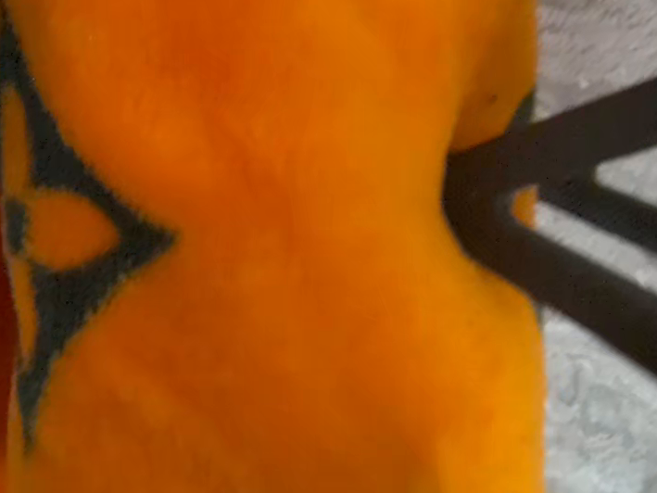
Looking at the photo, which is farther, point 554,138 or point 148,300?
point 554,138

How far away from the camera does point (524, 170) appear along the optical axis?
0.390 ft

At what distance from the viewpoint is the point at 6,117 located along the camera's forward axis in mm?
95

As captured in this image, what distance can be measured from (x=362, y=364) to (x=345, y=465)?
0.015 metres

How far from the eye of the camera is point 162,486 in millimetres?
97

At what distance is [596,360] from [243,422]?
17.3cm

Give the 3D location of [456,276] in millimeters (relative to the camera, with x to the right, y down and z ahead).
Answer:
(20, 4, 115)

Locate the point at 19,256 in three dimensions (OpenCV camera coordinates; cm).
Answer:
(-5.2, 0.2, 9.6)

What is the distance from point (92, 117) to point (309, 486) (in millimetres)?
63

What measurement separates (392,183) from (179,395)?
0.153 feet

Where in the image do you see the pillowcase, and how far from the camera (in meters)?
(244, 172), 0.096 meters

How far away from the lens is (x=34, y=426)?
3.82 inches

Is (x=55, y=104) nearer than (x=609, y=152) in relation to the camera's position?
Yes

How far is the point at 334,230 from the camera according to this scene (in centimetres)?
10.1

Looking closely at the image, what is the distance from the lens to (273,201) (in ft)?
0.321

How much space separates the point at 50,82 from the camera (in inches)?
3.55

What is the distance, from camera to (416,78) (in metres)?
0.111
